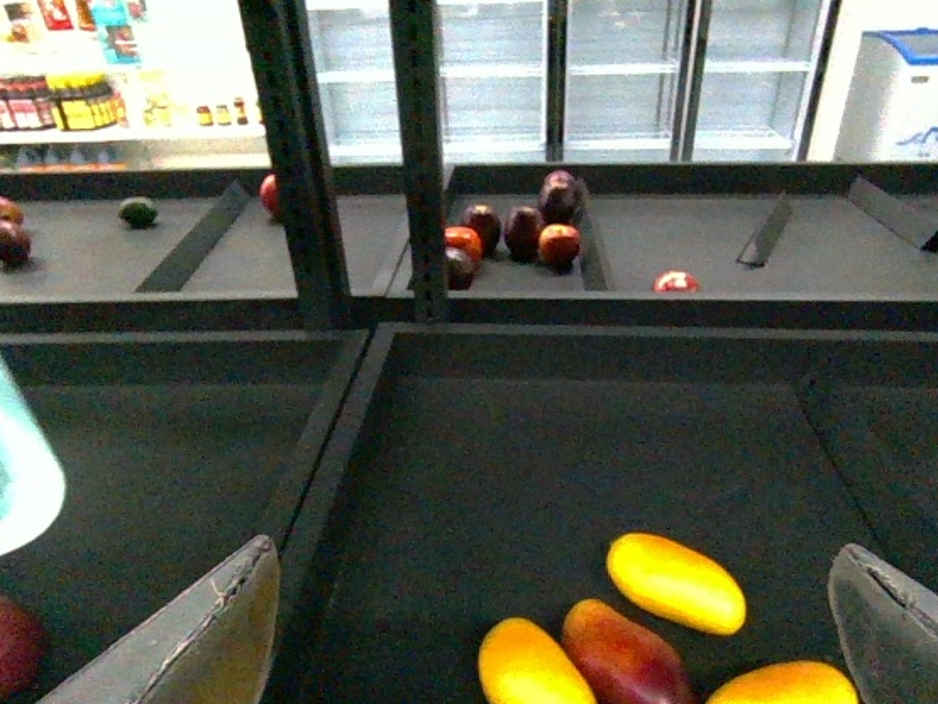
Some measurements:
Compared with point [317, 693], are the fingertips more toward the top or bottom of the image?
Top.

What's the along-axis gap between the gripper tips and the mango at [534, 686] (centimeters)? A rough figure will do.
25 centimeters.

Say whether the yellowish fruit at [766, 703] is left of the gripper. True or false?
False.

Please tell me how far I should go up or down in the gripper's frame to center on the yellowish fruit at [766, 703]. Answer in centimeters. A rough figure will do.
Down: 34 centimeters.

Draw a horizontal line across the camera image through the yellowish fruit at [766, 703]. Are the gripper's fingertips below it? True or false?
False.

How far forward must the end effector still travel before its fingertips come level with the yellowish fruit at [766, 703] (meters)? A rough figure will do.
0.23 meters.

